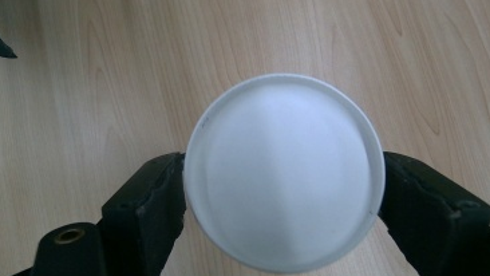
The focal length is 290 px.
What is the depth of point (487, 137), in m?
0.258
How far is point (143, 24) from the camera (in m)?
0.279
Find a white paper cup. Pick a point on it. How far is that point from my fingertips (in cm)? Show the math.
Where the fingertips would meet: at (279, 172), depth: about 11.2 cm
White paper cup: at (285, 166), depth: about 8.7 cm
Ahead = object depth - fingertip depth = 8.7 - 11.2 = -2.5 cm
Right of the fingertips: about 0.0 cm
Down from the fingertips: about -0.3 cm
Distance = sqrt(ahead^2 + right^2 + down^2) = sqrt((-2.5)^2 + 0.0^2 + (-0.3)^2) = 2.5 cm
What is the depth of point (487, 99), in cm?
26.2
